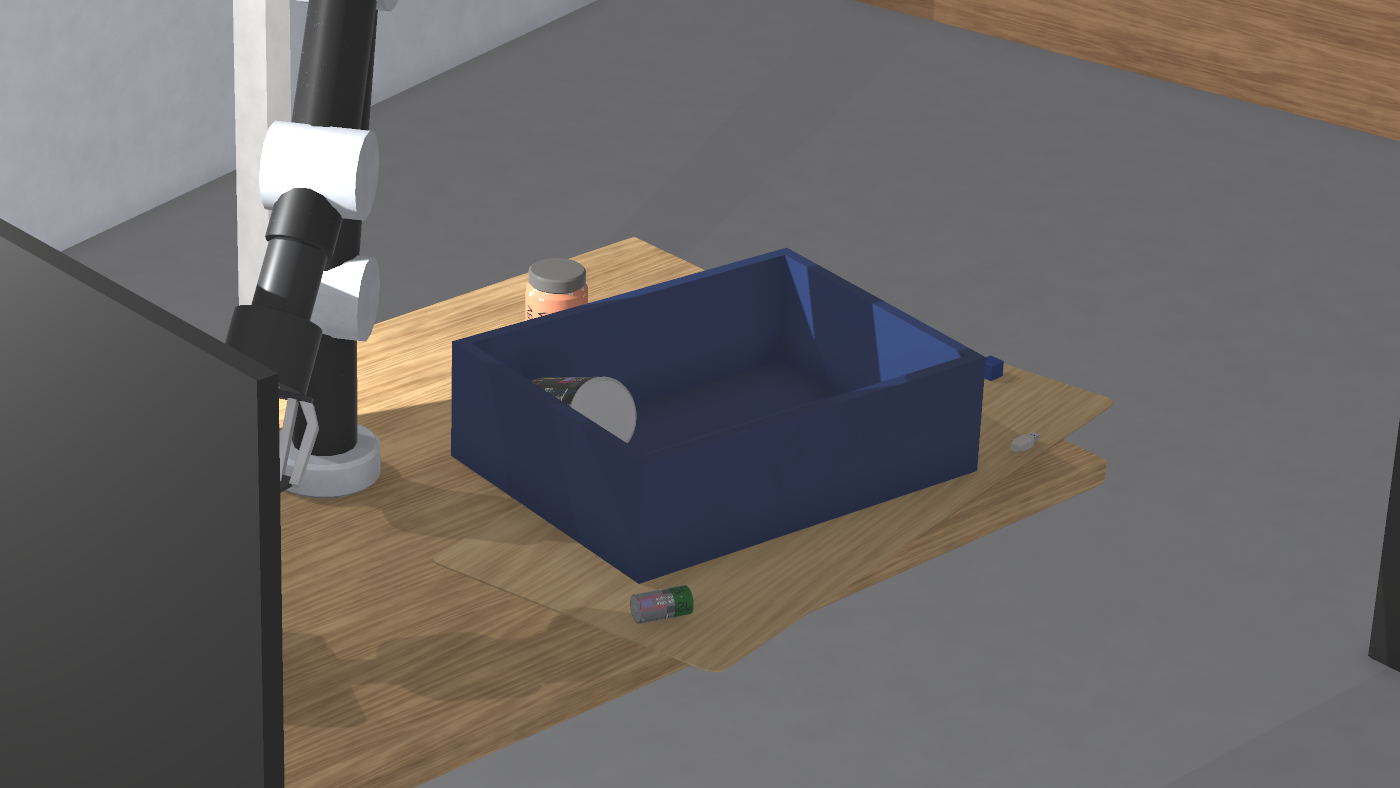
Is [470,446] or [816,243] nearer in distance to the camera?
[470,446]

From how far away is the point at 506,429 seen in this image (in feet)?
11.275

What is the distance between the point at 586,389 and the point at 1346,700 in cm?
188.4

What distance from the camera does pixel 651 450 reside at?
3.548 metres

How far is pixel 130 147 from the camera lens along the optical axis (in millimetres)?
6225

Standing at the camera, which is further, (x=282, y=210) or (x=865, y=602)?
(x=865, y=602)

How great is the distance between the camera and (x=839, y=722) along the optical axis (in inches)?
192.53

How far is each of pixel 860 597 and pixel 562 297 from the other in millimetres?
1656

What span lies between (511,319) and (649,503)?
57.1 cm

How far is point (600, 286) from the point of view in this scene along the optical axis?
389.3cm

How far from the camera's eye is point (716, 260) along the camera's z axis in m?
6.211

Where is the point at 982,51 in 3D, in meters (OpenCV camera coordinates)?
(0.542, -0.657, 7.139)

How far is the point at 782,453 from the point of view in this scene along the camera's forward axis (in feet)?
11.051

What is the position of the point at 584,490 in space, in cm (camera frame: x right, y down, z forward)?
(-10.4, 8.7, 335.3)

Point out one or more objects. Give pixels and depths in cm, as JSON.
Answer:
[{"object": "battery", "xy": [661, 604], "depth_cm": 324.6}]

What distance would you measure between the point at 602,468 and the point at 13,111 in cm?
286.7

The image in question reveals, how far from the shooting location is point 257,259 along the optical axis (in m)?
4.822

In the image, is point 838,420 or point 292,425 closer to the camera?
point 292,425
